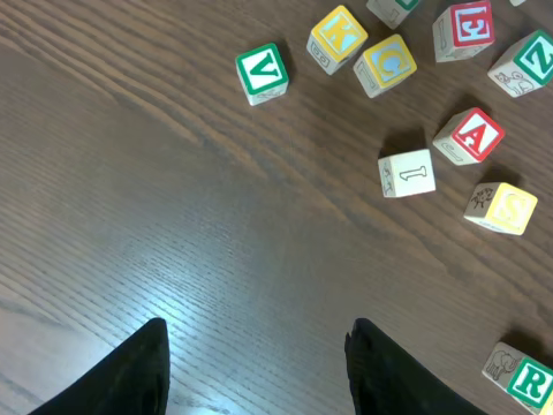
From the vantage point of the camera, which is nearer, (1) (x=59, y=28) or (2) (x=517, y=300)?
(1) (x=59, y=28)

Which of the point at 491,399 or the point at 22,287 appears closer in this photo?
the point at 22,287

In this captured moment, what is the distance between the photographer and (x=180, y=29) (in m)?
0.29

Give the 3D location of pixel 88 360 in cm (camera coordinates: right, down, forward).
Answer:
(-15.4, 12.5, 29.5)

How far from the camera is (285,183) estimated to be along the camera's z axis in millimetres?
298

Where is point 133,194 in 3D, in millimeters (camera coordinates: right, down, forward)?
(-115, -11, 292)

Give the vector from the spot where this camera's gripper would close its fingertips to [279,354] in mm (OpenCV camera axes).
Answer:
(8, 85, 207)

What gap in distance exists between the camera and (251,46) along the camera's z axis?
0.963 feet

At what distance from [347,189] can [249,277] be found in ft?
0.34

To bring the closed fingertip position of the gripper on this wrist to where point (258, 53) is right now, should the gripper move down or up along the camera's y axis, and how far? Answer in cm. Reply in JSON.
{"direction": "up", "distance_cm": 14.3}

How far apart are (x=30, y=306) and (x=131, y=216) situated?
0.368 ft

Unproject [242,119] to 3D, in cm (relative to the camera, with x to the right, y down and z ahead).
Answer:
(-2.7, -7.0, 29.5)

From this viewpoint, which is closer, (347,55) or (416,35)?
(347,55)

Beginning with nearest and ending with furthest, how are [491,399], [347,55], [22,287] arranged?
[347,55]
[22,287]
[491,399]

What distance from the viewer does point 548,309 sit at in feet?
1.02

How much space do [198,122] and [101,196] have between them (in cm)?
9.7

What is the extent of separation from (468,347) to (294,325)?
5.58 inches

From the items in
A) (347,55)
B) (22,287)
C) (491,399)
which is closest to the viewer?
(347,55)

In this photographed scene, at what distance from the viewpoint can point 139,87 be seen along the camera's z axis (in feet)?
0.95

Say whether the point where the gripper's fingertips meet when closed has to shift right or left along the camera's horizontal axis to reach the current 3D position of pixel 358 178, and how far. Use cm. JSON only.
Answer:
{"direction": "right", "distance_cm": 7.1}

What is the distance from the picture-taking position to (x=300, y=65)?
11.64 inches

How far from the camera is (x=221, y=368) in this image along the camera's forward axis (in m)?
0.30

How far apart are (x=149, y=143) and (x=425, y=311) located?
259 millimetres

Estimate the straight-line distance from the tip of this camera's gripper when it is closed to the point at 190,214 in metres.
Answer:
0.21

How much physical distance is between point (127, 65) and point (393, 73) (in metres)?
0.20

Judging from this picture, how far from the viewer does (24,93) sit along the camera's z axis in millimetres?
286

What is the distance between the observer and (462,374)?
0.31 m
